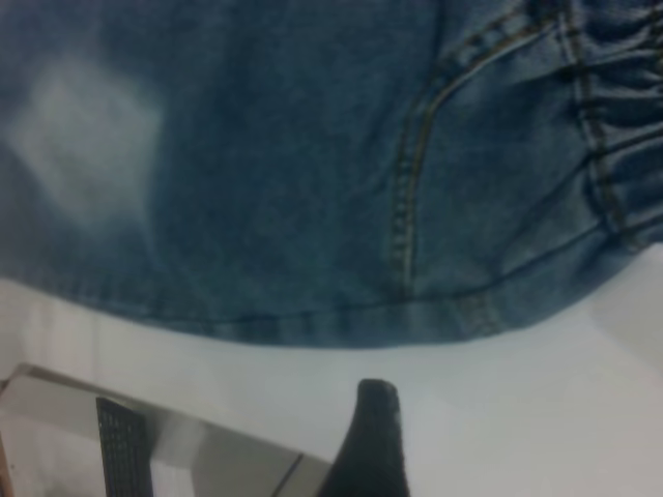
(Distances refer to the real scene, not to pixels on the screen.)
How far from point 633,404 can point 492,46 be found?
0.447 feet

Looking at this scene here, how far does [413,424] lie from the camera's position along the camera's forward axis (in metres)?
0.287

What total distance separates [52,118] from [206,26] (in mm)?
166

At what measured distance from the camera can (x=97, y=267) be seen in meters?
0.408

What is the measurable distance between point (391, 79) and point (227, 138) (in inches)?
3.74

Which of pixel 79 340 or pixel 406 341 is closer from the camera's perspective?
pixel 406 341

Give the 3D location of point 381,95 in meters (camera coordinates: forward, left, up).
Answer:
(0.253, -0.022, 0.064)

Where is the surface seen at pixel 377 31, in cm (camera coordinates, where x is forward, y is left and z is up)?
(24.8, -2.0, 8.7)

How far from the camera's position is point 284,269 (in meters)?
0.306

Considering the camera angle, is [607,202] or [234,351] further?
[234,351]

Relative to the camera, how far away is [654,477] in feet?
0.736

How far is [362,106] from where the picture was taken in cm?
26.0

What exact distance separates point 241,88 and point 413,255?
0.373 ft

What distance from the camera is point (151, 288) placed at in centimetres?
37.1

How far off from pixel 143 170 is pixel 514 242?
21.4 cm

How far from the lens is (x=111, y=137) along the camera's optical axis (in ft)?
1.219

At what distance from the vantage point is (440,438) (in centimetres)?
27.9

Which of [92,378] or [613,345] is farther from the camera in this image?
[92,378]

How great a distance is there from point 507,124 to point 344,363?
13.7 cm

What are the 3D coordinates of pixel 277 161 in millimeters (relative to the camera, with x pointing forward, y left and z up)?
(293, 23, 43)

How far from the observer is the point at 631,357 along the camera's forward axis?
22.1 centimetres
